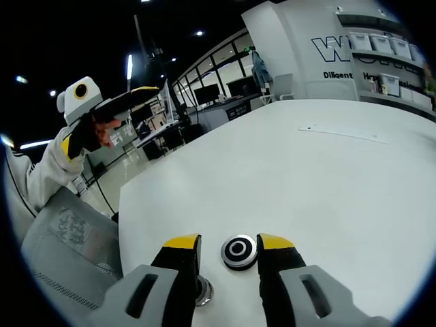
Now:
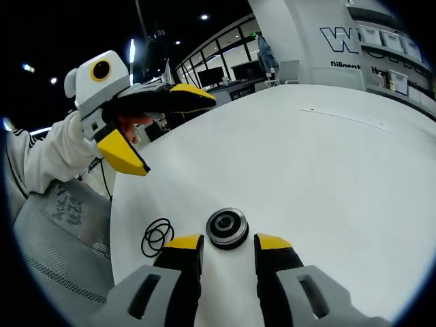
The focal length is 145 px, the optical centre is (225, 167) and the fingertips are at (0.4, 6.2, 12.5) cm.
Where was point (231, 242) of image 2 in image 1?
[243, 265]
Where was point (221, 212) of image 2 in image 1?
[235, 238]
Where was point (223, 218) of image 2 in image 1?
[237, 244]
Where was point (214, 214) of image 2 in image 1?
[228, 239]
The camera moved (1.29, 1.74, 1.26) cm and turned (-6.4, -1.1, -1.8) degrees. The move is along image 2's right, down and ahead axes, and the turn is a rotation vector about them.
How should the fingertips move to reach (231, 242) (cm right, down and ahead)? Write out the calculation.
In image 1: (243, 265)
Lens distortion: too large to triangulate
Depth by eye ≈ 11.9 cm
Right of the camera ≈ 0.6 cm
Down from the camera ≈ 6.9 cm
Offset = (right, down, depth) - fingertips = (0.6, 6.9, 11.9) - (0.4, 6.2, 12.5) = (0.2, 0.7, -0.6) cm
Between the fingers? yes
